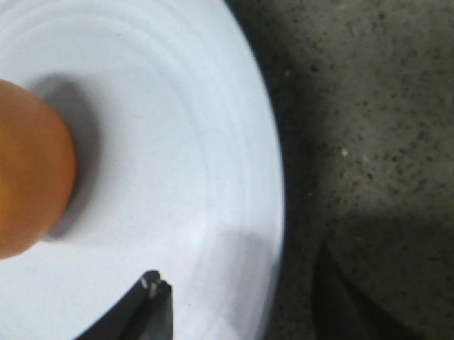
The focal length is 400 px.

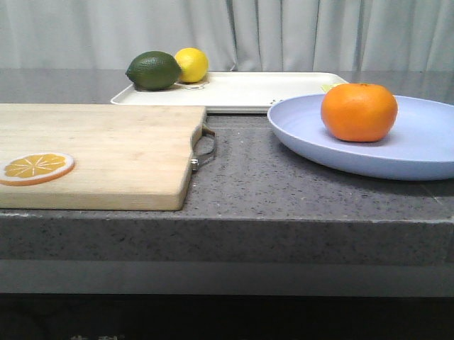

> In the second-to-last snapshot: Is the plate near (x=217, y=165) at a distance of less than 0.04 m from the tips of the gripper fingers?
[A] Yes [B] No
B
